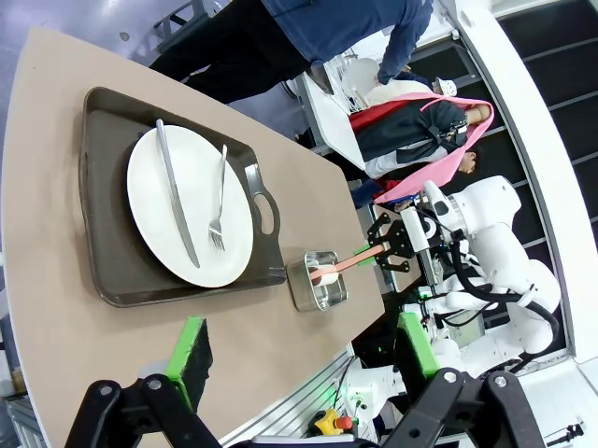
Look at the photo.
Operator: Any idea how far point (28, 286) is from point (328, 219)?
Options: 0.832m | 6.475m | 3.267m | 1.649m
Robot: 0.832m
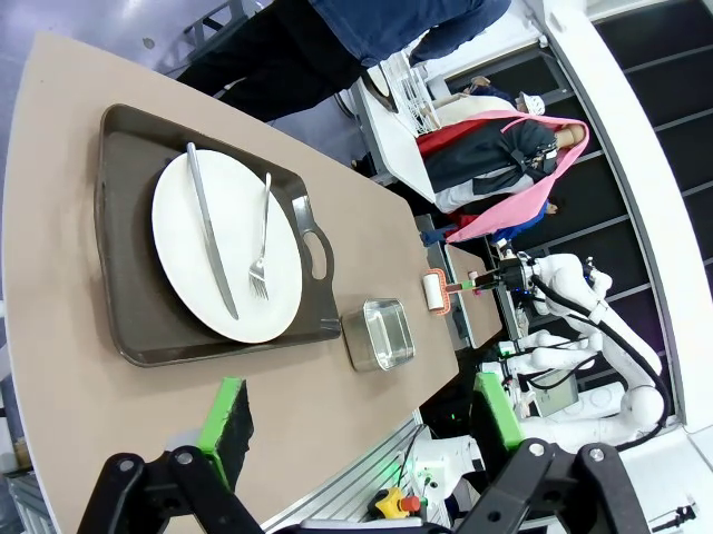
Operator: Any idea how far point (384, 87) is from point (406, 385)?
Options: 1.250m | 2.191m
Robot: 1.250m
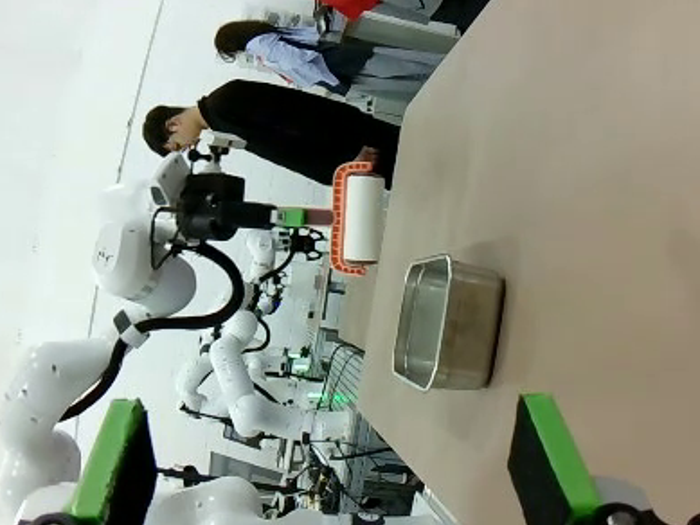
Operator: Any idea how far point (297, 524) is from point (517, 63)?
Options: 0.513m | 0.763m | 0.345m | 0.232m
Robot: 0.763m
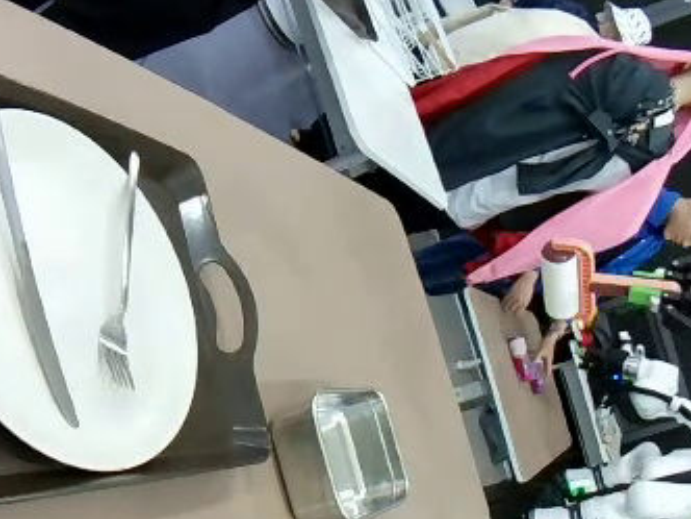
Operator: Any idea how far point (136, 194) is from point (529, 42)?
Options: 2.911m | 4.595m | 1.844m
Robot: 1.844m
